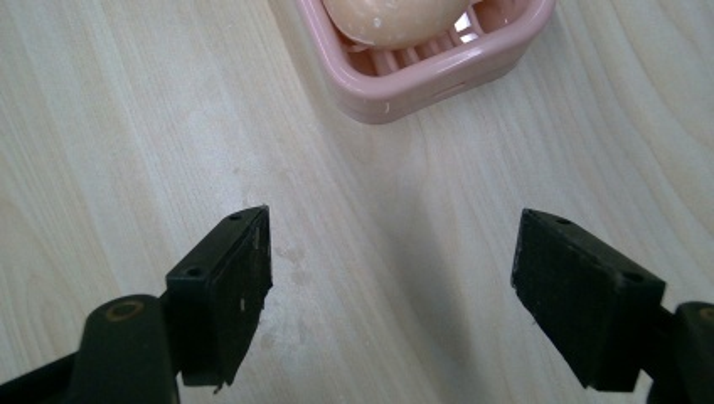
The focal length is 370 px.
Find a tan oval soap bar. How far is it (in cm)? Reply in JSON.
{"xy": [389, 24], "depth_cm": 12.0}
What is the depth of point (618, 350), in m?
0.066
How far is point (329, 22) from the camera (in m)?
0.126
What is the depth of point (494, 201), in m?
0.156
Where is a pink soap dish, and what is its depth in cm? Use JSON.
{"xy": [384, 83], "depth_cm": 12.5}
